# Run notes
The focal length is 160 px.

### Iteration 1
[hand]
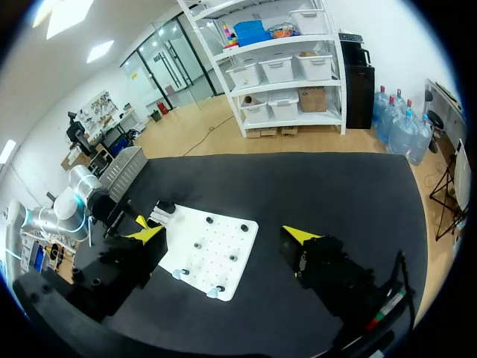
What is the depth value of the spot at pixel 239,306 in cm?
Its depth is about 18.8 centimeters.
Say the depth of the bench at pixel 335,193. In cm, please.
The bench at pixel 335,193 sits about 25.4 centimeters away.
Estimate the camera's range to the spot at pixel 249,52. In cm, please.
140.5 centimeters or so.

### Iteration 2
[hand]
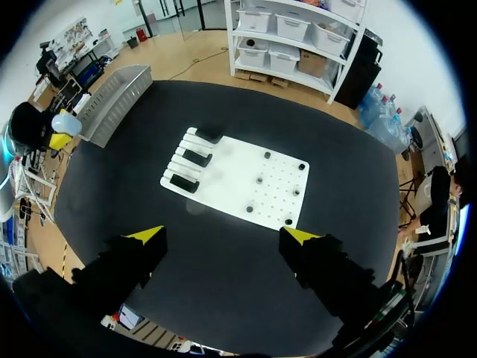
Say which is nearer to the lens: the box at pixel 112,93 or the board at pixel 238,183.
It looks like the board is nearer.
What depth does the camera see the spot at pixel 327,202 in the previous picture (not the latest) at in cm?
It's roughly 25.1 centimeters from the lens.

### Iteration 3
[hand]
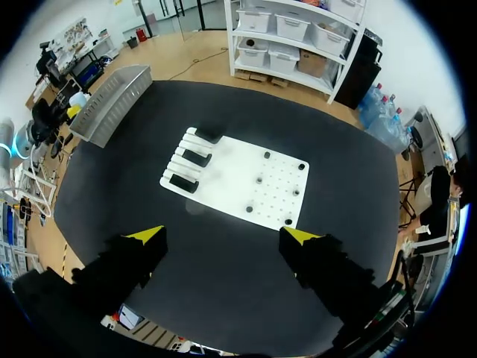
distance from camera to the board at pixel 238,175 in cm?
Somewhere near 31.9 centimeters.
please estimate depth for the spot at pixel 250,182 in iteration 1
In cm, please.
Its depth is about 35.8 centimeters.
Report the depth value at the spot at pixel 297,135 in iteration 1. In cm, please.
The depth is 152.5 centimeters.
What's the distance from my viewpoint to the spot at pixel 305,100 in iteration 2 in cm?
Roughly 137.0 centimeters from the viewpoint.
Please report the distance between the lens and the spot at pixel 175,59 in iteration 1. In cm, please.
I'd estimate 234.7 centimeters.
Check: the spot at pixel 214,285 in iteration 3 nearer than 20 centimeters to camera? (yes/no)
No.
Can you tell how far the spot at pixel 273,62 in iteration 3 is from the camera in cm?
The spot at pixel 273,62 in iteration 3 sits about 122.5 centimeters away.
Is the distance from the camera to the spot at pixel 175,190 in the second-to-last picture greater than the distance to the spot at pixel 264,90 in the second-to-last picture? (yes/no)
No.
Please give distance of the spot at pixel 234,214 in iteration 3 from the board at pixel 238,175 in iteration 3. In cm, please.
I get 8.0 centimeters.
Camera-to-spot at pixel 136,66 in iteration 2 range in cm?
About 42.7 centimeters.
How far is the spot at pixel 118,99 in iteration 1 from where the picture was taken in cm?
Depth: 339.7 centimeters.
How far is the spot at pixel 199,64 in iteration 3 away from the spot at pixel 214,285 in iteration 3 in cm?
About 224.9 centimeters, straight-line.
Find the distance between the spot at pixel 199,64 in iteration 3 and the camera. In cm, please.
It's roughly 170.9 centimeters from the lens.
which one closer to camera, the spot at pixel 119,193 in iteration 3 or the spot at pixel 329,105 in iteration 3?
Should be the spot at pixel 119,193 in iteration 3.
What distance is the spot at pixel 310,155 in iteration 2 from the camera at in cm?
The depth is 33.2 centimeters.
